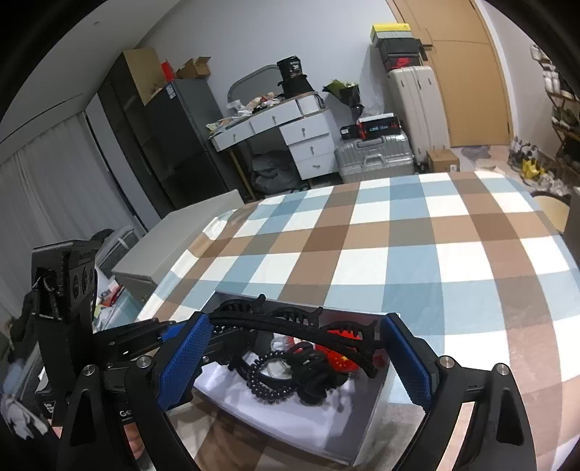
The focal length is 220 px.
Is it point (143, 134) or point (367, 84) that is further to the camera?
point (143, 134)

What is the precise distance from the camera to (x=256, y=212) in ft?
1.725

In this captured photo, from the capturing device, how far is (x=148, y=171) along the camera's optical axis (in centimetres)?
208.0

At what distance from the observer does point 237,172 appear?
197.7cm

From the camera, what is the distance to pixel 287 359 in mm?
155

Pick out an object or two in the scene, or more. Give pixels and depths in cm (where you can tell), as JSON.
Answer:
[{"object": "black headband", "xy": [290, 326], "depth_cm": 11.0}, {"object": "grey box", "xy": [366, 428]}]

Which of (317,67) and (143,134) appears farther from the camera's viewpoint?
(143,134)

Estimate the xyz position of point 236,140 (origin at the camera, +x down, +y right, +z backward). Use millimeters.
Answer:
(-895, -482, -1589)

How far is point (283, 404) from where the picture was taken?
0.160 meters

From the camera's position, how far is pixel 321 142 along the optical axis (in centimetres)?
145.4

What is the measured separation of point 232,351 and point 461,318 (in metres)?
0.197

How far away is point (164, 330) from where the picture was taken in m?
0.167

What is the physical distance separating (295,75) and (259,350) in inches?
65.04

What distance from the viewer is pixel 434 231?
0.841ft

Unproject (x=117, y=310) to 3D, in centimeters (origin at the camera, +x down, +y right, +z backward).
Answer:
(22.7, -68.8, -63.5)

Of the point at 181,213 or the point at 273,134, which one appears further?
the point at 273,134

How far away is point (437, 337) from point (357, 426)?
0.329ft

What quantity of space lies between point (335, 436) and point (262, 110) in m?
1.755
